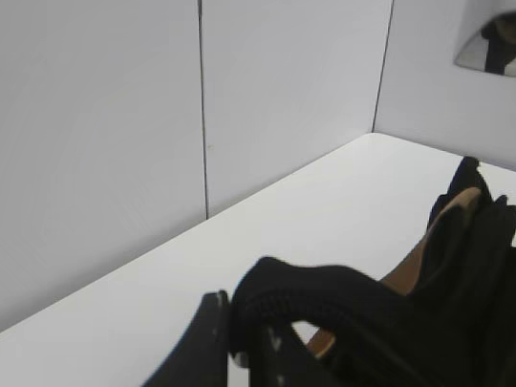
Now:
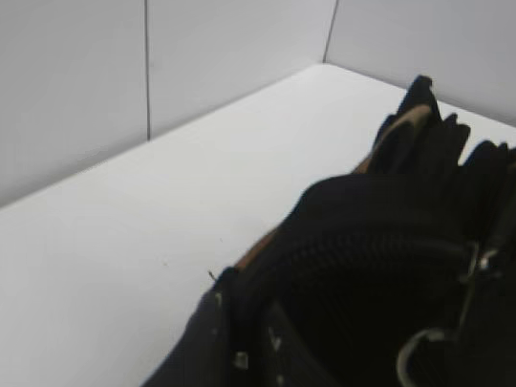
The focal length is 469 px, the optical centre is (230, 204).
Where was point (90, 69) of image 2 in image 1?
[153, 157]
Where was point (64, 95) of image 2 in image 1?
[131, 181]
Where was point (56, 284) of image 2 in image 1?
[126, 361]
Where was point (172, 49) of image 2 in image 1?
[226, 133]
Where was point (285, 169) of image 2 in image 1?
[340, 240]
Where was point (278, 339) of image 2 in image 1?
on the gripper
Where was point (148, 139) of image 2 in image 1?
[206, 217]
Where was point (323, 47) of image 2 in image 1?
[370, 118]
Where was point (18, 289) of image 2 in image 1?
[91, 366]
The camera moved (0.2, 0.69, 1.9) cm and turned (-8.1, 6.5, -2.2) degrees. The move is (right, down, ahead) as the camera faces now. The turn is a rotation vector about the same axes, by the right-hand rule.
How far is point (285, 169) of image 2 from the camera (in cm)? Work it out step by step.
In image 1: (340, 240)
Lens distortion: small
With the camera's turn undone = (340, 240) rotated by (8.1, -6.5, 2.2) degrees = (285, 177)
Parallax in y = 177 − 169 = 8 px, too small to triangulate
Depth by eye ≈ 51.3 cm
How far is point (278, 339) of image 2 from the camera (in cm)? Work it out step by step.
In image 1: it moves with the camera, so can't triangulate
Depth by eye ≈ 9.2 cm
